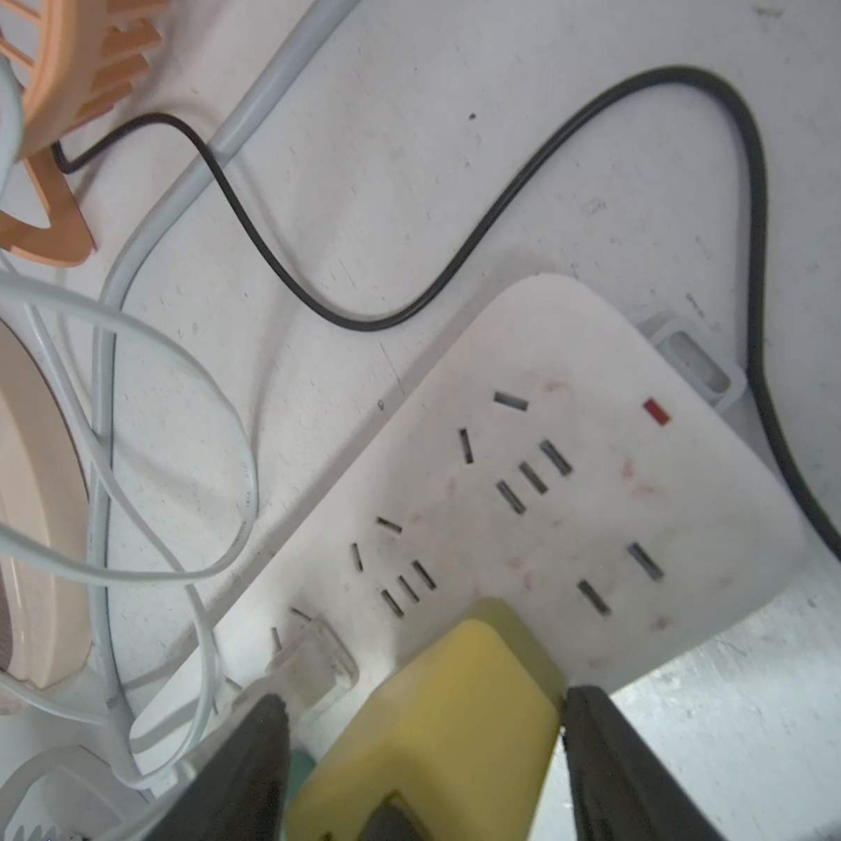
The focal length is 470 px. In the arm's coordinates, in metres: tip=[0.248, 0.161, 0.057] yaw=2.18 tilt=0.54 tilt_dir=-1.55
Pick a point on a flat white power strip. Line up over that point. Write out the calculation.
Flat white power strip: pixel (594, 474)
Where the gripper would land: (392, 701)
Gap right in the picture ~ 0.032 m
Gap up in the picture ~ 0.039 m
Picture right, in the arm's axes = (cos(yaw), sin(yaw)) = (cos(2.18), sin(2.18)) = (-0.572, 0.820)
Picture up, in the arm's axes = (-sin(yaw), cos(yaw)) = (-0.820, -0.572)
Move = gap right * picture right + gap up * picture up = 0.032 * (-0.572, 0.820) + 0.039 * (-0.820, -0.572) = (-0.050, 0.004) m
Goal = tip + move = (0.248, 0.161) + (-0.050, 0.004) = (0.198, 0.165) m
Length of the move = sqrt((-0.050)**2 + 0.004**2) = 0.050 m
Already lined up (within 0.02 m)? 0.050 >= 0.02, so no
